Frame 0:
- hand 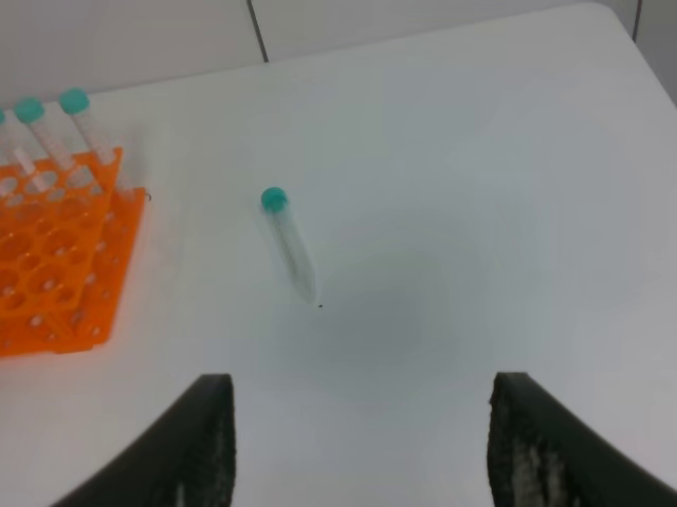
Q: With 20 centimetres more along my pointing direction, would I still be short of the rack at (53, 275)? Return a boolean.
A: true
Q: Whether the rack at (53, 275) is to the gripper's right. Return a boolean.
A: false
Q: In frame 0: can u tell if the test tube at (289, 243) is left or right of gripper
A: left
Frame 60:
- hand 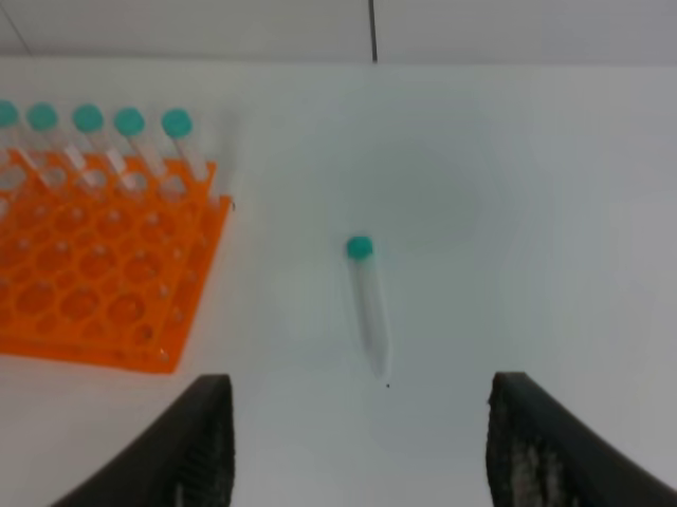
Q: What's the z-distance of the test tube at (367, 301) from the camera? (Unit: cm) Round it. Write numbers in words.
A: forty-nine centimetres
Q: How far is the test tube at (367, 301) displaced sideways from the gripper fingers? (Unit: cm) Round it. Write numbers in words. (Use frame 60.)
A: two centimetres to the right
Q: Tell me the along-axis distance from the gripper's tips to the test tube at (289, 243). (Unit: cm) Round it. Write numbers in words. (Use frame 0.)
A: thirty-eight centimetres
